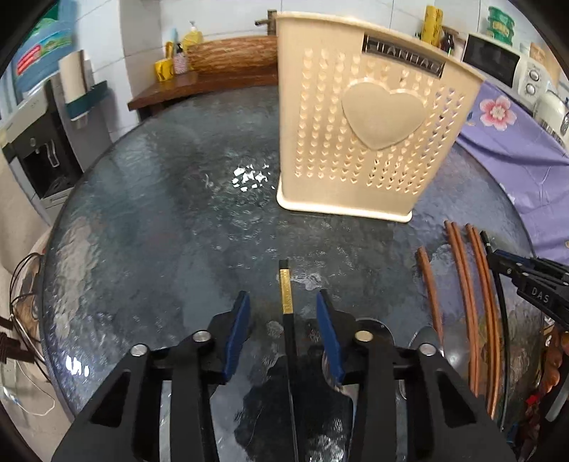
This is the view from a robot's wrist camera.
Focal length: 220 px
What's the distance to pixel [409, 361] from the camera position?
~6.3 cm

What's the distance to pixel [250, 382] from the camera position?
~11.1 cm

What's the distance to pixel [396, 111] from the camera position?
~10.8 cm

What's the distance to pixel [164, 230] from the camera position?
~17.8 cm

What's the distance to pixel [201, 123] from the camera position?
~31.6 cm

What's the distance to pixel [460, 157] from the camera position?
~31.3 cm

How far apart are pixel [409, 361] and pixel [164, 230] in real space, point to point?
~20.2 cm

